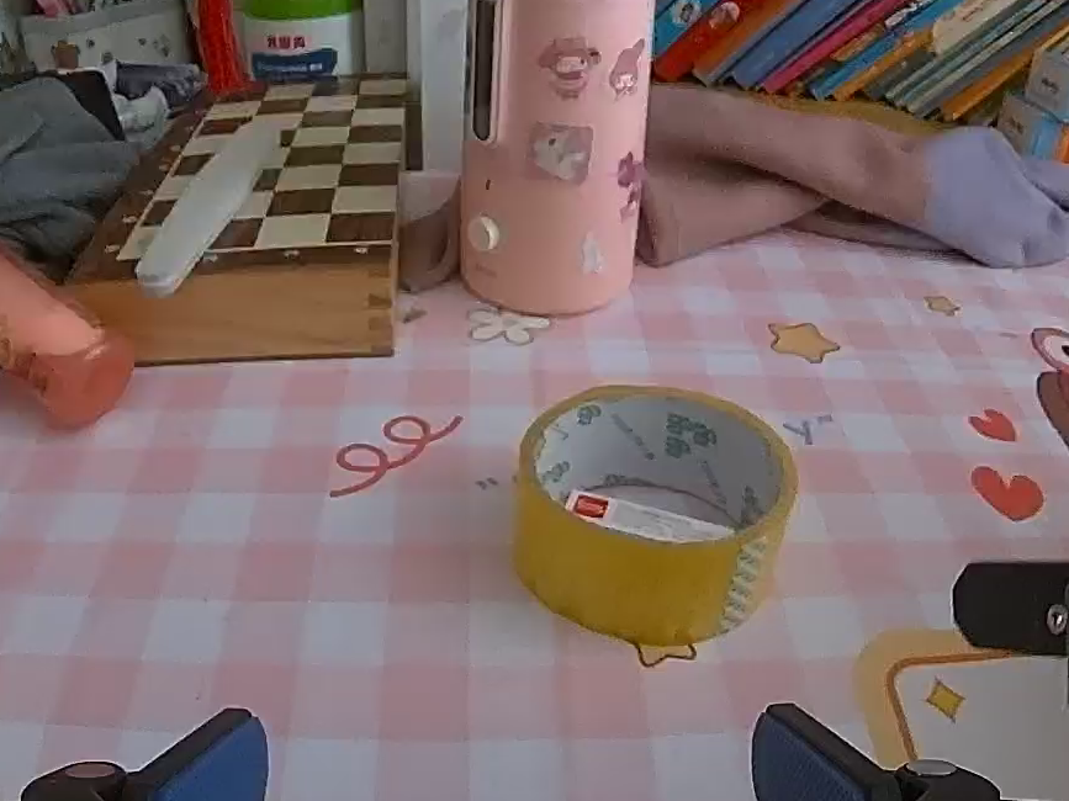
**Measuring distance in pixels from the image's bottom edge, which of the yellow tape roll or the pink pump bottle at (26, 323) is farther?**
the pink pump bottle

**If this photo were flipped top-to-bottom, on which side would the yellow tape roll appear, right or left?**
right

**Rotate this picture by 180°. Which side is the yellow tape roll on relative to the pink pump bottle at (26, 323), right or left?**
left

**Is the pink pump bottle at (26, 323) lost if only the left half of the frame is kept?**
no

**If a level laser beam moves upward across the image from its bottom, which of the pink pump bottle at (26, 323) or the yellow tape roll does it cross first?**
the yellow tape roll

